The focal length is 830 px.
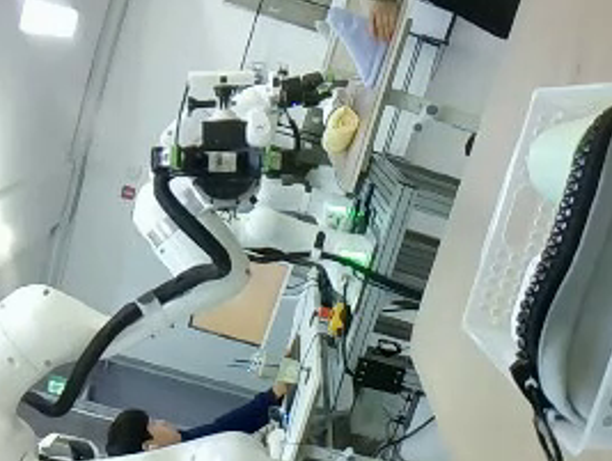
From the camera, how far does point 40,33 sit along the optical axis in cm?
392.1

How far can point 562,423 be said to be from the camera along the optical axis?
0.441 metres

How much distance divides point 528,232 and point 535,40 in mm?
359

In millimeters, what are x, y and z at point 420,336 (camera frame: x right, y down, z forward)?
(151, 139, 1085)

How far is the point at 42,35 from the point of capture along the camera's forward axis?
3928mm

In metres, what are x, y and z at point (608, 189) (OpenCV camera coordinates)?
(0.166, -0.025, 0.438)

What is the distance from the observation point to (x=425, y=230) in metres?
2.242

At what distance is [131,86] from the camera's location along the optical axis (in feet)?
15.923

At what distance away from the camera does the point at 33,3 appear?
3.715 m

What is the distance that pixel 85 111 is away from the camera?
4.841 metres

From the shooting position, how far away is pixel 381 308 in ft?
7.345

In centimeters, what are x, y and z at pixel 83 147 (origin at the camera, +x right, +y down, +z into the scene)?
(-133.4, -50.3, 485.1)

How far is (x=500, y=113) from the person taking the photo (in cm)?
100.7
